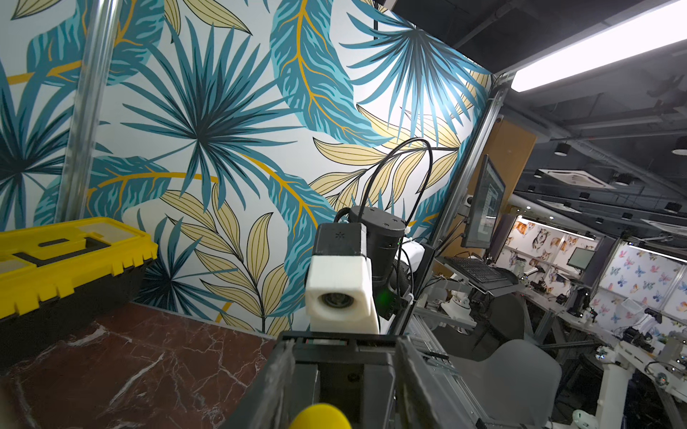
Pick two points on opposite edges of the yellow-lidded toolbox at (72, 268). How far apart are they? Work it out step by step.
Physical size ~ 22.3 cm
Opposite edges: (65, 222), (82, 327)
Apparent size = sqrt((82 - 65)**2 + (327 - 222)**2) = 106 px
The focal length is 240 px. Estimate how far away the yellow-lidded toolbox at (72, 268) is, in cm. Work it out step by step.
Distance from the camera = focal length * physical size / apparent size = 240 * 22.3 / 106 = 50.5 cm
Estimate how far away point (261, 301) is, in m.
0.779
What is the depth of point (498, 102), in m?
0.721
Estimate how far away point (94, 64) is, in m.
0.578
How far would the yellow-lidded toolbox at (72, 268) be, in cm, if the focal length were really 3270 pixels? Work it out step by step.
Distance from the camera = focal length * physical size / apparent size = 3270 * 22.3 / 106 = 687.9 cm
